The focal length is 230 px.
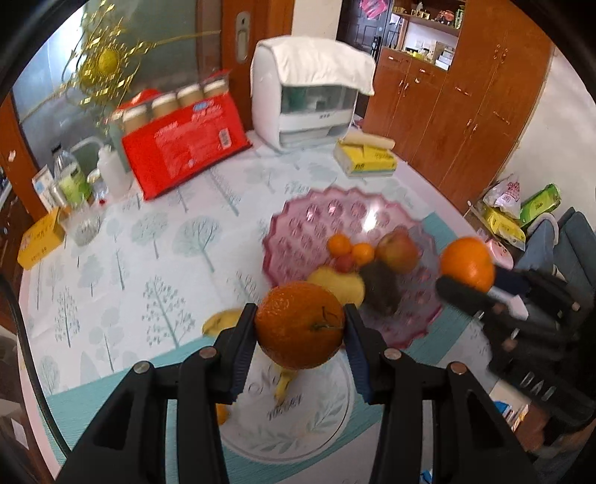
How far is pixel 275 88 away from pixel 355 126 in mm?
2231

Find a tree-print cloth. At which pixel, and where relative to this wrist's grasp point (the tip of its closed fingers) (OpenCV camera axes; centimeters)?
(149, 242), offset (-27.2, -5.3, 23.1)

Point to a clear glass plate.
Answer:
[304, 243]

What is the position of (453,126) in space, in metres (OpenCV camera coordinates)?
(1.211, -0.972, 1.263)

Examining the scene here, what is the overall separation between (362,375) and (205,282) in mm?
307

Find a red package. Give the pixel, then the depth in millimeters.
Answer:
(183,145), 399 millimeters

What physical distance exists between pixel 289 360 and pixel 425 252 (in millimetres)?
325

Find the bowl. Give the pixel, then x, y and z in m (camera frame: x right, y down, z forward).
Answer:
(317, 220), at (0.034, -0.053, 0.376)

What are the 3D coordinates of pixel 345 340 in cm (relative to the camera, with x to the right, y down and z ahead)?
(2.4, 4.3, 10.4)

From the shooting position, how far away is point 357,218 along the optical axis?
1.286 feet

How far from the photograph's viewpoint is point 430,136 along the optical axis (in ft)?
4.909

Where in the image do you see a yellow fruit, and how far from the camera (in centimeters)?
(343, 285), 25.7 centimeters

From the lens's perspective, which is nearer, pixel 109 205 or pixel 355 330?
pixel 355 330

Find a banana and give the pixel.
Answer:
(224,322)

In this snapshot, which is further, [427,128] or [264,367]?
[427,128]

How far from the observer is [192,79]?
44.2 centimetres

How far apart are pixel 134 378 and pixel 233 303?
0.266 meters

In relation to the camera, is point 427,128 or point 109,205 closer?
point 109,205

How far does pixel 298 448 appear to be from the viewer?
0.210 meters

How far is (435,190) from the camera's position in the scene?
535mm

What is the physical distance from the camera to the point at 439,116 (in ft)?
4.335

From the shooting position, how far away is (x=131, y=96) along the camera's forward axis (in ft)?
1.176

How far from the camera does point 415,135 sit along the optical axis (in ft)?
5.311
